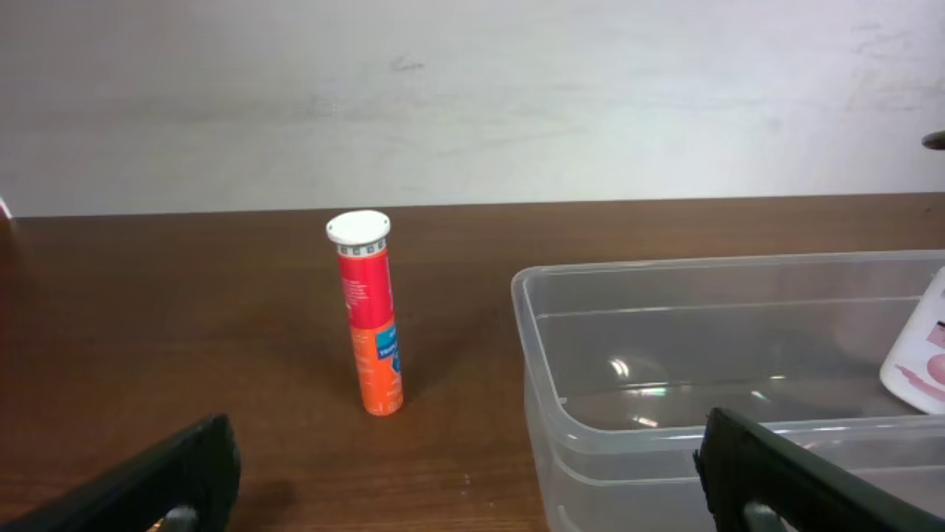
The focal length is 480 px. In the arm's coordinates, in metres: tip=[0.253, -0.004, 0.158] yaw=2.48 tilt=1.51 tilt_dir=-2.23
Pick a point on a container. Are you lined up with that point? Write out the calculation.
Container: pixel (668, 339)
Going straight down, the gripper lands: below the image
Error right in the image ≈ 0.131 m
Error up in the image ≈ 0.191 m
Image right, in the arm's axes = (cos(yaw), sin(yaw)) = (cos(2.48), sin(2.48)) = (-0.789, 0.614)
Image up, in the arm's axes = (-sin(yaw), cos(yaw)) = (-0.614, -0.789)
Move = error right × image right + error up × image up = 0.131 × (-0.789, 0.614) + 0.191 × (-0.614, -0.789) = (-0.221, -0.070) m
Goal = tip + move = (0.253, -0.004) + (-0.221, -0.070) = (0.032, -0.074) m
Length of the move = √((-0.221)² + (-0.070)²) = 0.232 m
Lined up (within 0.02 m)? 0.232 ≥ 0.02, so no
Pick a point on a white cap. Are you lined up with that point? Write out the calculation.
White cap: pixel (356, 228)
Going straight down, the gripper lands: below the image
Error right in the image ≈ -0.063 m
Error up in the image ≈ 0.172 m
Image right, in the arm's axes = (cos(yaw), sin(yaw)) = (cos(2.48), sin(2.48)) = (-0.789, 0.614)
Image up, in the arm's axes = (-sin(yaw), cos(yaw)) = (-0.614, -0.789)
Move = error right × image right + error up × image up = -0.063 × (-0.789, 0.614) + 0.172 × (-0.614, -0.789) = (-0.056, -0.174) m
Goal = tip + move = (0.253, -0.004) + (-0.056, -0.174) = (0.197, -0.178) m
Length of the move = √((-0.056)² + (-0.174)²) = 0.183 m
Lined up (within 0.02 m)? 0.183 ≥ 0.02, so no
